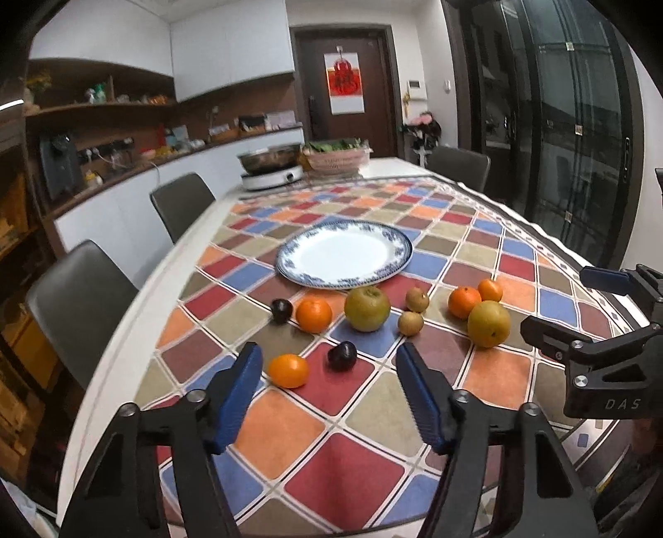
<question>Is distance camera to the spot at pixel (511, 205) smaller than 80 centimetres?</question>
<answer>nope</answer>
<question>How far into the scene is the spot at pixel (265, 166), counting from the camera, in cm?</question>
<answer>roughly 85.7 centimetres</answer>
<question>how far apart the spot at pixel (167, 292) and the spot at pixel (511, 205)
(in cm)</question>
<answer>roughly 198.3 centimetres</answer>
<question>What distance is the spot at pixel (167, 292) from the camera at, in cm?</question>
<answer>roughly 38.7 centimetres</answer>
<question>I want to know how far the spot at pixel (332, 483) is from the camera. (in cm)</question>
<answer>roughly 14.5 centimetres</answer>
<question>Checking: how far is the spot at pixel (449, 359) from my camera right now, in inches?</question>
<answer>roughly 8.8 inches</answer>
